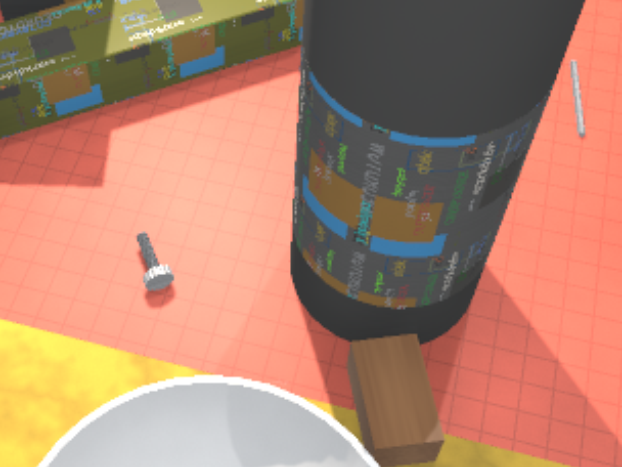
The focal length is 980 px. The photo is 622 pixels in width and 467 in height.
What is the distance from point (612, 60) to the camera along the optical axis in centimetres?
55.2

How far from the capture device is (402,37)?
28.6 centimetres

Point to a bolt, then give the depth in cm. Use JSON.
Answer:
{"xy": [156, 271], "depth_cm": 45.1}

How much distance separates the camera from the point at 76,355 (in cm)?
44.2

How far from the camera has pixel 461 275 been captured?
410 mm

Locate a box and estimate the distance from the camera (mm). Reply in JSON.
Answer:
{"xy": [125, 44], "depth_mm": 494}
